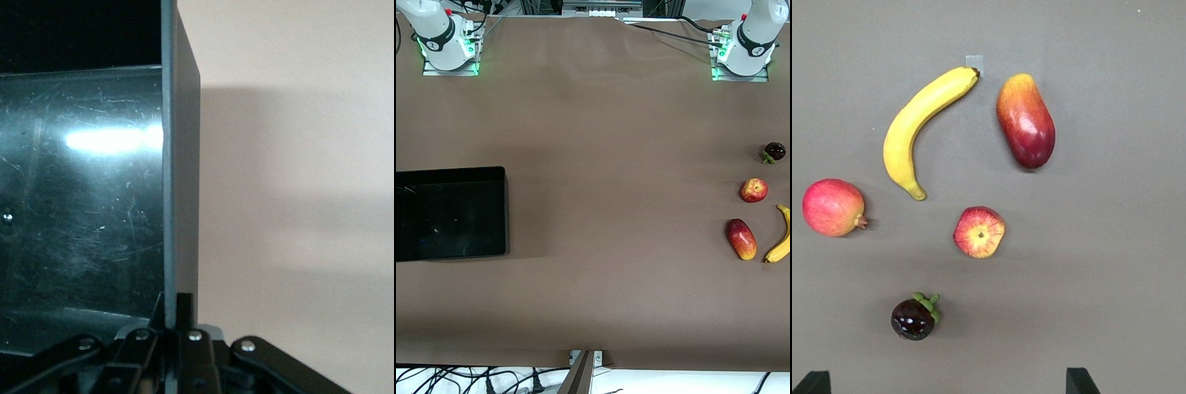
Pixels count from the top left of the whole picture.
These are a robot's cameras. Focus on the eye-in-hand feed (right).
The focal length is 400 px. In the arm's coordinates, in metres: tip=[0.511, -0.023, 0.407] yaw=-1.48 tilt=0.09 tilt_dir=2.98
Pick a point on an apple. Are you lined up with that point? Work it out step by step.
Apple: at (979, 232)
Where the gripper would land: (974, 227)
Gap right in the image ≈ 0.007 m
Gap up in the image ≈ -0.006 m
Image right, in the arm's axes = (cos(yaw), sin(yaw)) = (cos(-1.48), sin(-1.48)) = (0.091, -0.996)
Image up, in the arm's axes = (-sin(yaw), cos(yaw)) = (0.996, 0.091)
Move = gap right × image right + gap up × image up = 0.007 × (0.091, -0.996) + (-0.006) × (0.996, 0.091) = (-0.005, -0.008) m
Goal = tip + move = (0.511, -0.023) + (-0.005, -0.008) = (0.506, -0.031) m
Distance to move = √((-0.005)² + (-0.008)²) = 0.009 m
Lined up (within 0.02 m)? 0.009 < 0.02, so yes
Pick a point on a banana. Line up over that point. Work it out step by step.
Banana: at (919, 125)
Where the gripper would land: (974, 227)
Gap right in the image ≈ -0.069 m
Gap up in the image ≈ 0.132 m
Image right, in the arm's axes = (cos(yaw), sin(yaw)) = (cos(-1.48), sin(-1.48)) = (0.091, -0.996)
Image up, in the arm's axes = (-sin(yaw), cos(yaw)) = (0.996, 0.091)
Move = gap right × image right + gap up × image up = -0.069 × (0.091, -0.996) + 0.132 × (0.996, 0.091) = (0.125, 0.081) m
Goal = tip + move = (0.511, -0.023) + (0.125, 0.081) = (0.636, 0.058) m
Distance to move = √(0.125² + 0.081²) = 0.149 m
Lined up before the move (within 0.02 m)? 0.149 ≥ 0.02, so no
